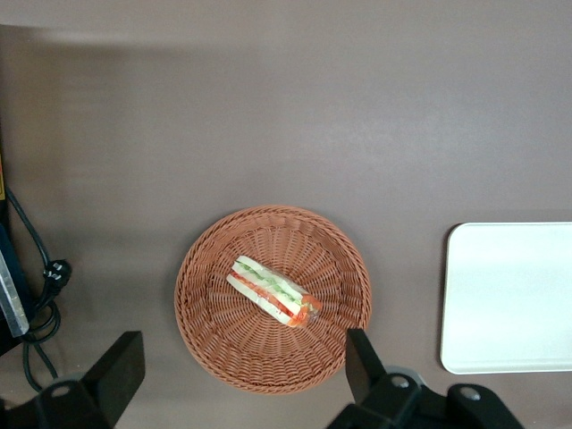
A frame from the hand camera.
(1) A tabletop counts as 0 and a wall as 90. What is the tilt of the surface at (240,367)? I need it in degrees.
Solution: approximately 60°
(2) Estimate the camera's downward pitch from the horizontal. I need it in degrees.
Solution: approximately 83°
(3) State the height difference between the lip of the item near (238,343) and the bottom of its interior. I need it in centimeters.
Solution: approximately 4.2 cm
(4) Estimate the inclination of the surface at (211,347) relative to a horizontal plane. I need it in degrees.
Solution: approximately 60°
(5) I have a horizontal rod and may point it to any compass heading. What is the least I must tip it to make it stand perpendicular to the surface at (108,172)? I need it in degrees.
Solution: approximately 90°
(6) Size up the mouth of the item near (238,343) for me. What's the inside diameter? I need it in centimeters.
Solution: approximately 27.2 cm
